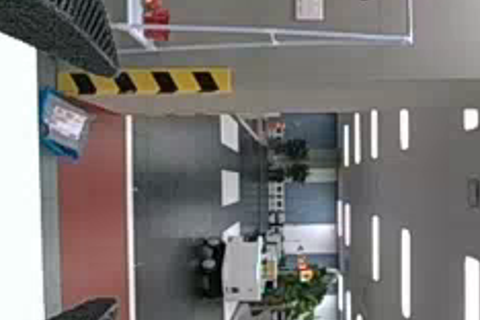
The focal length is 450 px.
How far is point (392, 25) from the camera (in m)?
1.985
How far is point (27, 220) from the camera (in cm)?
47.7
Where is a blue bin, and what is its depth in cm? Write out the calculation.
Position in the image: (64, 126)
Opposite edges: (64, 99), (64, 156)
Apparent span = 156 − 99 = 57 px
Actual span ≈ 25.3 cm
Depth = focal length × actual span ÷ apparent span = 450 × 25.3 ÷ 57 = 199.7 cm
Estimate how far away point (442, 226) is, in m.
4.874
